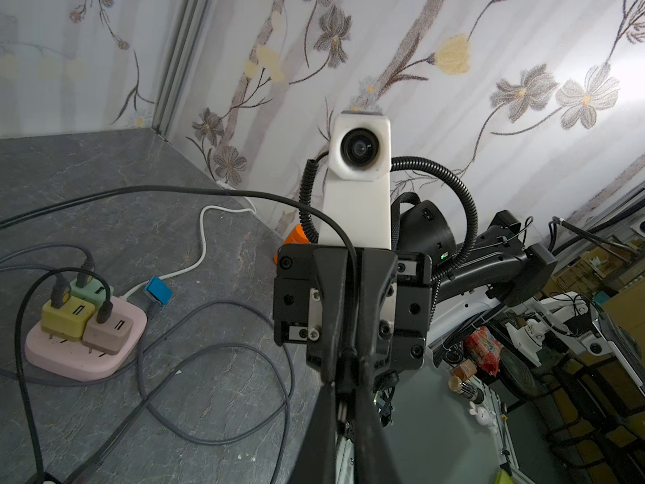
[request] How far is the pink power strip beyond where the jaws currently end, along the gripper axis? Report lengths in mm.
[reply] 167mm
[request] Give me the side offset to the pink power strip, measured from the fingertips. Report lengths in mm.
[reply] left: 326mm
